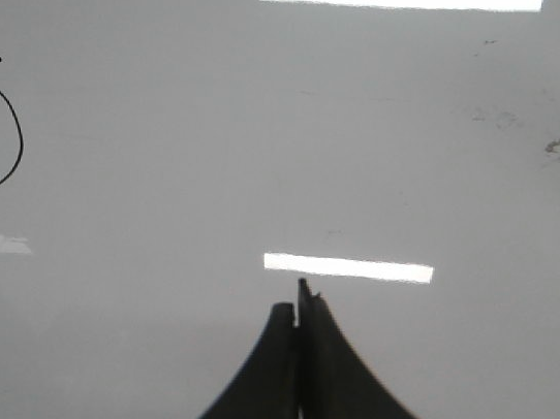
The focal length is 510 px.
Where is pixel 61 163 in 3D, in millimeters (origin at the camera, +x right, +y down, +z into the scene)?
(-151, -32, 359)

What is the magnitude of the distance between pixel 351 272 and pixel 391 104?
12.1 centimetres

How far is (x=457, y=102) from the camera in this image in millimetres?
352

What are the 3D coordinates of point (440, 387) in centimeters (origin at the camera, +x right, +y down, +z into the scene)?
(10.2, 11.2, 32.3)

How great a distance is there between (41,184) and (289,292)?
0.19 m

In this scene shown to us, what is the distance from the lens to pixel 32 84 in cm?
36.7

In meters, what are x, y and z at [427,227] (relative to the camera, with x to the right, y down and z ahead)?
(0.099, 0.012, 0.340)

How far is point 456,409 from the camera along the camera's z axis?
32.1cm

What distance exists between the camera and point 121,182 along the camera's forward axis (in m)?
0.35

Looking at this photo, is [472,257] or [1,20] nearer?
[472,257]

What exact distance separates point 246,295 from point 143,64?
179 mm

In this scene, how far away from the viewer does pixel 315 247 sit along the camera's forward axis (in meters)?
0.34

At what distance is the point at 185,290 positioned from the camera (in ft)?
1.12

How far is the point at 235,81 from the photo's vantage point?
36.0 cm

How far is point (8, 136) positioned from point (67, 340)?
0.15 m

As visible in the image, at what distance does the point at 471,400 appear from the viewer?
321 mm

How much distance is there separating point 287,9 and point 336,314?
0.22 m

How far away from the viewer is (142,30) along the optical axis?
0.37m

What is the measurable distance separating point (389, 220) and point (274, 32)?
157 mm

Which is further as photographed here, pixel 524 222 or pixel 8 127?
pixel 8 127

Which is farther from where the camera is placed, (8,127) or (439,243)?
(8,127)
